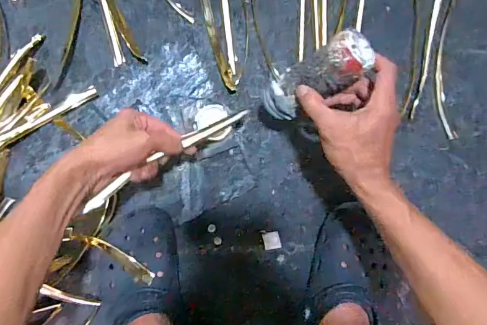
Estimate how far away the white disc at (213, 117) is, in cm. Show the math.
Edge pixels: (212, 104), (212, 141)
Real size ≈ 5.2 cm
Size in the image = 141 - 104 = 37 px
Focal length ≈ 380 px
Depth = focal length · real size / size in the image = 380 · 5.2 / 37 = 53.4 cm
